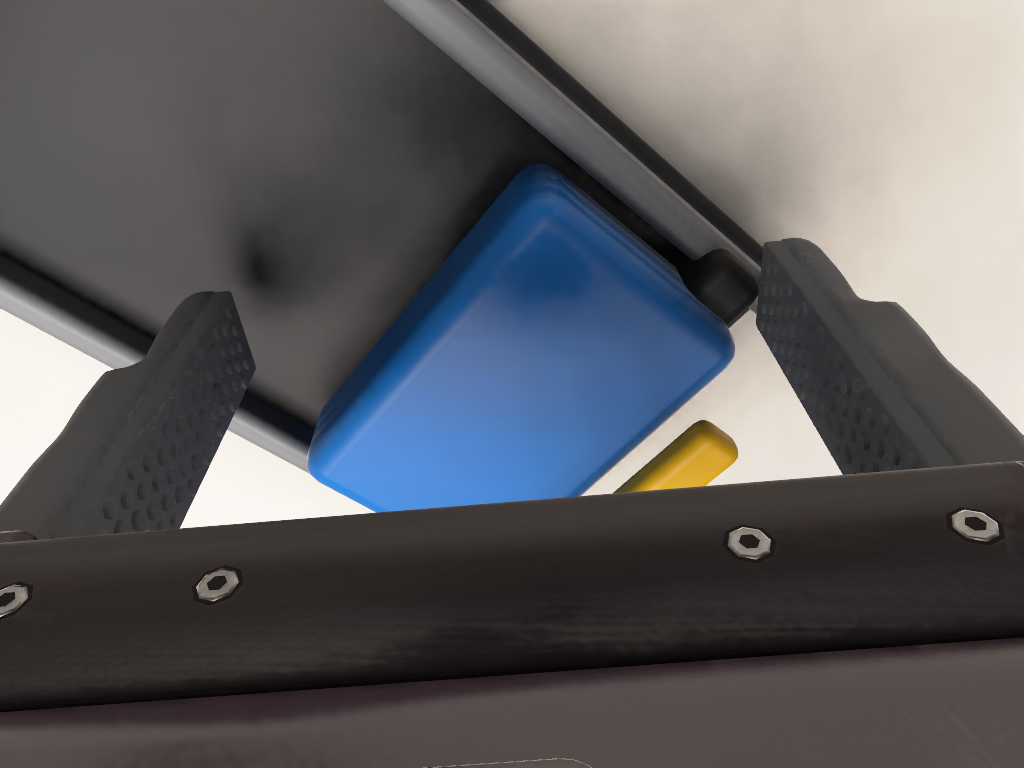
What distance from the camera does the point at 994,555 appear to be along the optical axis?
0.067 m

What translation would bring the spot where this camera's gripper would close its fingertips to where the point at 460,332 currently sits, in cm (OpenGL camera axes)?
(-0.8, -0.6, 0.6)

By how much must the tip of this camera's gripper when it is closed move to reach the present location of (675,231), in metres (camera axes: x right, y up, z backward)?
(0.038, 0.016, -0.001)

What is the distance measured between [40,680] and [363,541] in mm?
29

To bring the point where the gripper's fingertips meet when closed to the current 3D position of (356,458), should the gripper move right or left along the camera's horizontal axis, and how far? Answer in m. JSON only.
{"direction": "left", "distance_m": 0.033}

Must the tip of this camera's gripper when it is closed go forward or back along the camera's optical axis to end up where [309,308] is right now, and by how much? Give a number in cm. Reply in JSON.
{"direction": "forward", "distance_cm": 2.1}

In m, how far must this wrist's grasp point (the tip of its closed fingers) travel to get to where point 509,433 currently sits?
0.029

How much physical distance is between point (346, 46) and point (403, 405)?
74 millimetres

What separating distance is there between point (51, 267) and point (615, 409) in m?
0.134

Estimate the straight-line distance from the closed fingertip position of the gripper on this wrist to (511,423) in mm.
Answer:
27

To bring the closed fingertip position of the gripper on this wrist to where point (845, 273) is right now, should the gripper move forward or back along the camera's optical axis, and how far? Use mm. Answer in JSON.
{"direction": "forward", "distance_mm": 29}

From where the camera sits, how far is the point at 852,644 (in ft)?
0.206

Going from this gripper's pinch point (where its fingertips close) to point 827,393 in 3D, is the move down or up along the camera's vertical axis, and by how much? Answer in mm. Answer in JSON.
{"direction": "down", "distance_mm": 18}

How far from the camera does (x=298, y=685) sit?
2.53 inches

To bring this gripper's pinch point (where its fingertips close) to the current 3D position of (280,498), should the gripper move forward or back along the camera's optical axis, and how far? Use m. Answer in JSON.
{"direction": "forward", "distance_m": 0.065}

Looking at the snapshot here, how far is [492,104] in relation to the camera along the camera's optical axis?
6.24 inches

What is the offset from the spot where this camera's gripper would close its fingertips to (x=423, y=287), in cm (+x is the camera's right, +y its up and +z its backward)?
(-1.8, 0.6, -1.2)

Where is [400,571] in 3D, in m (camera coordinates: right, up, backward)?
(-0.011, -0.018, -0.072)

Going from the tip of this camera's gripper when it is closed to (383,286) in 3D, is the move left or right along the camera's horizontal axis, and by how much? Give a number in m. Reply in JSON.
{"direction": "left", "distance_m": 0.028}

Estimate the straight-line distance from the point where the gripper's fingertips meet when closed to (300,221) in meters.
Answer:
0.050
